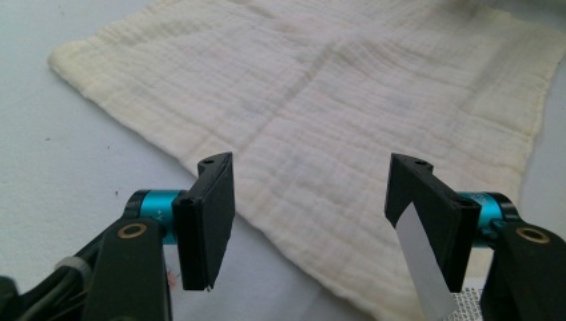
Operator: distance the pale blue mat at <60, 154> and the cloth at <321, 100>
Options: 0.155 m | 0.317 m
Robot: 0.155 m
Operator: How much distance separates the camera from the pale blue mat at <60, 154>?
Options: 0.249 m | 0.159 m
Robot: 0.159 m
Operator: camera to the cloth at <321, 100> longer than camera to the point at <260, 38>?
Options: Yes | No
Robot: No
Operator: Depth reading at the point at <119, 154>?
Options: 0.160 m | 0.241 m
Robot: 0.160 m
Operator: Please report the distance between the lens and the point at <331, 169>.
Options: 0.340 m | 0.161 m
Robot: 0.161 m
